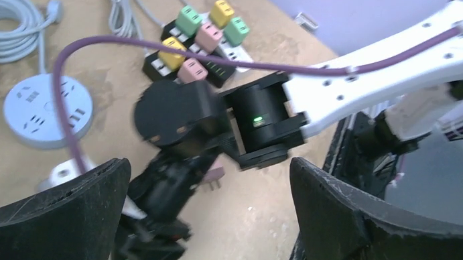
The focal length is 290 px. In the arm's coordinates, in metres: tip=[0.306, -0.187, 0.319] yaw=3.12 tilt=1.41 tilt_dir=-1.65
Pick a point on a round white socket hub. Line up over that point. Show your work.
Round white socket hub: pixel (30, 116)
Going straight down, the gripper lands at: (158, 223)
Gap right in the image ≈ -0.169 m
Gap up in the image ≈ 0.146 m
Image right, in the arm's axes = (cos(yaw), sin(yaw)) = (cos(3.12), sin(3.12)) = (-1.000, 0.022)
Image up, in the arm's axes = (-sin(yaw), cos(yaw)) = (-0.022, -1.000)
Move = gap right × image right + gap up × image up = -0.169 × (-1.000, 0.022) + 0.146 × (-0.022, -1.000) = (0.166, -0.150) m
New position = tip + move = (0.306, -0.187) + (0.166, -0.150) = (0.472, -0.337) m
Length of the move = √(0.166² + (-0.150)²) = 0.224 m
Lined up to begin with (within 0.02 m)? 0.224 ≥ 0.02, so no
